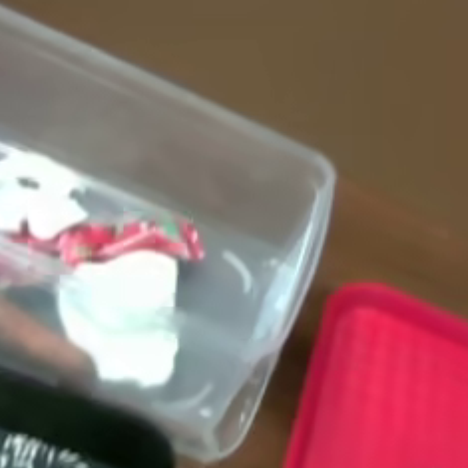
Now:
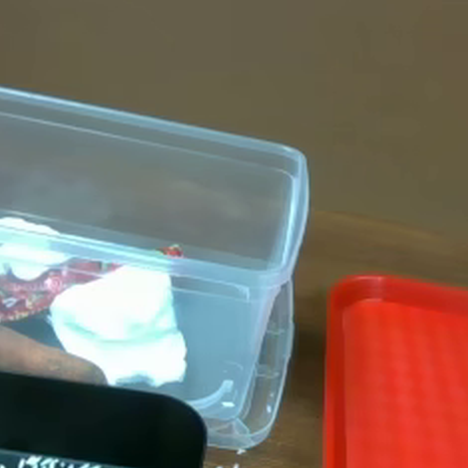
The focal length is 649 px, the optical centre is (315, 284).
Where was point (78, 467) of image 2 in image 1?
[58, 454]
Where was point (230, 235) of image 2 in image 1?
[246, 219]
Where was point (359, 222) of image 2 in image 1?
[380, 207]
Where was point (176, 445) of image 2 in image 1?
[148, 460]
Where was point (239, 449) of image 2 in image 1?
[206, 460]
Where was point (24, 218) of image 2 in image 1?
[50, 155]
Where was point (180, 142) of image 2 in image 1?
[216, 125]
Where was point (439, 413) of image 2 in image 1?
[398, 450]
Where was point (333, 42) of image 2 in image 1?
[399, 28]
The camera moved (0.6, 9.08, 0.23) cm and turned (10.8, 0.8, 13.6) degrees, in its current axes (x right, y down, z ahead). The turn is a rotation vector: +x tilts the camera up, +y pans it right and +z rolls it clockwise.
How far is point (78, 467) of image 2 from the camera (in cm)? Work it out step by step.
In image 1: (58, 454)
Lens distortion: small
Without the rotation = (58, 454) rotated by (-10.8, -0.8, -13.6) degrees = (93, 657)
Disparity in y = 657 - 467 = 190 px
Pixels from centre = 657 - 284 = 373 px
Depth = (focal length × move down - pixels from centre × move ahead) / disparity = (649 × 9.08 - 373 × 0.23) / 190 = (5892.92 - 85.79) / 190 = 5807.13 / 190 = 30.6 cm
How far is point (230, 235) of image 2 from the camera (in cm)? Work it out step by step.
In image 1: (246, 219)
Lens distortion: small
Without the rotation = (246, 219) rotated by (-10.8, -0.8, -13.6) degrees = (238, 360)
Disparity in y = 360 - 235 = 125 px
Pixels from centre = 360 - 284 = 76 px
Depth = (focal length × move down - pixels from centre × move ahead) / disparity = (649 × 9.08 - 76 × 0.23) / 125 = (5892.92 - 17.48) / 125 = 5875.44 / 125 = 47.0 cm
